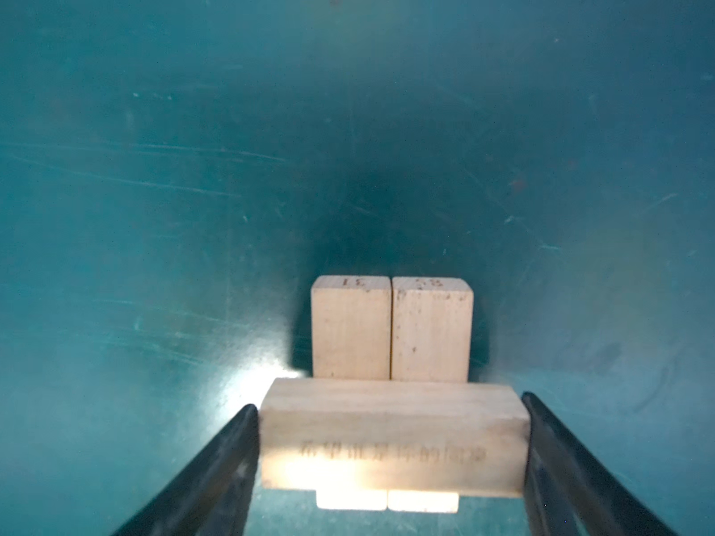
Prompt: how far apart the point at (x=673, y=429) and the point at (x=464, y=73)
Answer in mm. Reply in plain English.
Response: ~144 millimeters

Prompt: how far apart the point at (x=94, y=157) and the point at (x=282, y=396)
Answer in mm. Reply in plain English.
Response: ~96 millimeters

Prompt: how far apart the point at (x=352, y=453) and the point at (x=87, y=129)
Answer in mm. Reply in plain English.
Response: ~126 millimeters

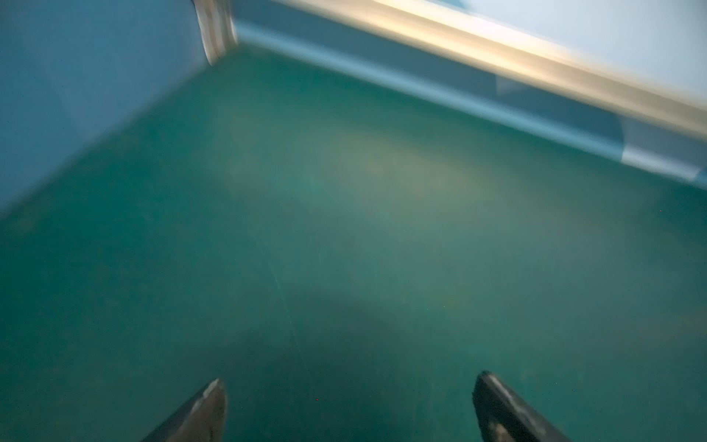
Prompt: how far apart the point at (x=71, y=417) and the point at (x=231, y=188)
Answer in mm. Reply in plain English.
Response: ~146 millimeters

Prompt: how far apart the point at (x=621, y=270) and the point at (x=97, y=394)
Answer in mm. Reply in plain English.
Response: ~397 millimeters

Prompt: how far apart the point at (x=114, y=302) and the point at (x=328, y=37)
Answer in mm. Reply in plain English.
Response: ~378 millimeters

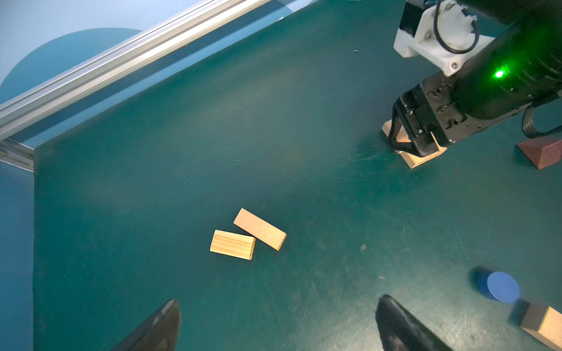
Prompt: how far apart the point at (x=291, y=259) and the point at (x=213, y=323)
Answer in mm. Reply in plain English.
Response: ~131 millimeters

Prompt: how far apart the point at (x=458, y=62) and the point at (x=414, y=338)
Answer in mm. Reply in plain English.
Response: ~223 millimeters

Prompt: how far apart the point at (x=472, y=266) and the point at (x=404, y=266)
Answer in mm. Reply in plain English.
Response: ~78 millimeters

